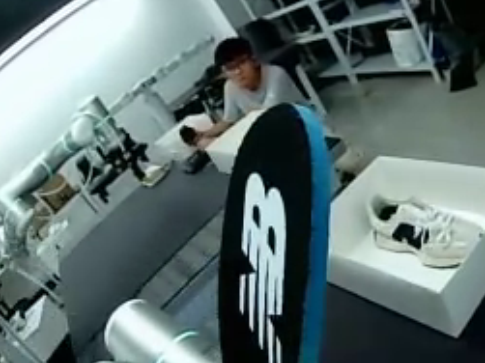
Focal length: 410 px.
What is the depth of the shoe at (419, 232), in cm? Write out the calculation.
Physical size ≈ 10.7 cm
Endpoints: (412, 252), (430, 205)
Apparent size = √((430 - 412)² + (252 - 205)²) = 50 px
Distance from the camera = focal length × physical size / apparent size = 410 × 10.7 / 50 = 87.7 cm
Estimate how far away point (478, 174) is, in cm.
75.4
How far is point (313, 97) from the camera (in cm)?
393.9
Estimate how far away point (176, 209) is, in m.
1.79
